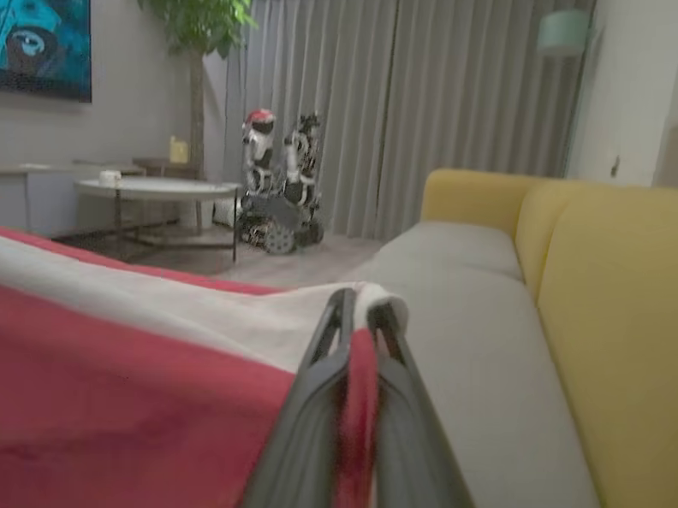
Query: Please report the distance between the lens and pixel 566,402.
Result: 2.1 ft.
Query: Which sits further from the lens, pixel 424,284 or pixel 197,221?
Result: Pixel 197,221.
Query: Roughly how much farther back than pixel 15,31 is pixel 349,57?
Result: 4.5 ft.
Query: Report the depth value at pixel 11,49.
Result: 7.0 ft.
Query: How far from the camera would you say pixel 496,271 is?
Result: 4.7 ft.
